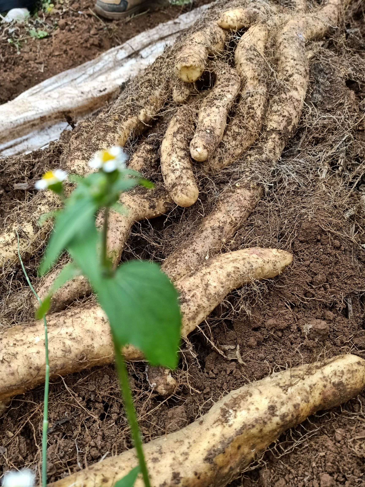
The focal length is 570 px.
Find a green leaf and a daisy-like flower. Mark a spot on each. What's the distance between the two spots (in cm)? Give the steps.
Green leaf: pixel (143, 311), depth ≈ 21.4 cm
Daisy-like flower: pixel (109, 159), depth ≈ 20.4 cm
Difference across the image ≈ 5.7 cm
Depth difference = 21.4 - 20.4 = 1.0 cm
Straight-line distance = √(difference across the image² + depth difference²) = √(5.7² + 1.0²) = 5.8 cm
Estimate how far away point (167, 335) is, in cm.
21.6
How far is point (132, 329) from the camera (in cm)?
20.8
